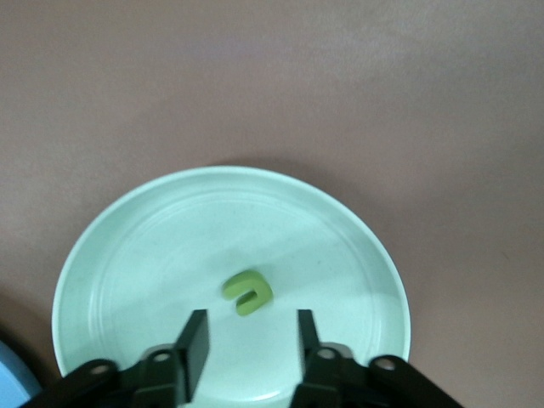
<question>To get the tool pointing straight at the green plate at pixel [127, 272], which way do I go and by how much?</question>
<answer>The offset is 8 cm to the left and 2 cm up.</answer>
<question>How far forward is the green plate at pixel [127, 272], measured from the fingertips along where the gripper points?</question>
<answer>3 cm ahead.</answer>
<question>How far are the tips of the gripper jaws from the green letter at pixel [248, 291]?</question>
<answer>Something like 3 cm.</answer>
